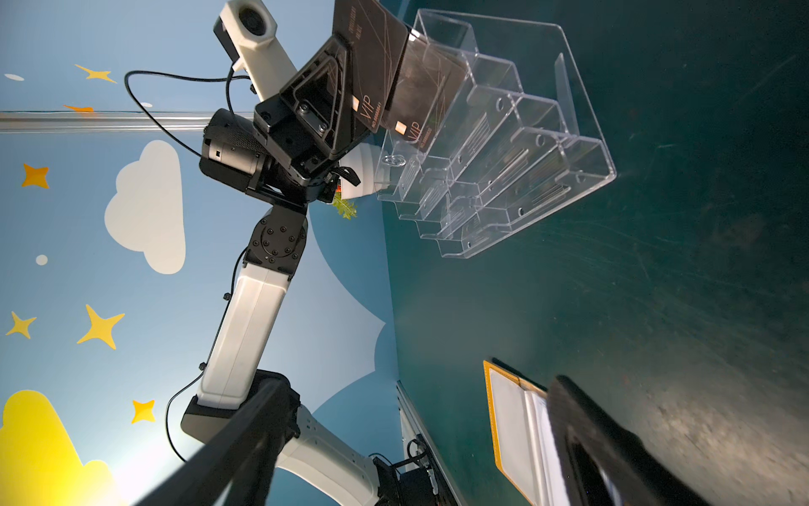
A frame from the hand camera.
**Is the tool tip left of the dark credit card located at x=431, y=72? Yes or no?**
yes

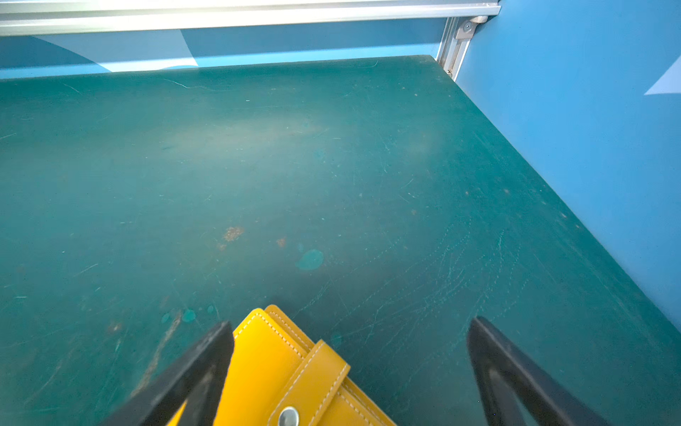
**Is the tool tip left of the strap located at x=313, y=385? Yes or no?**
no

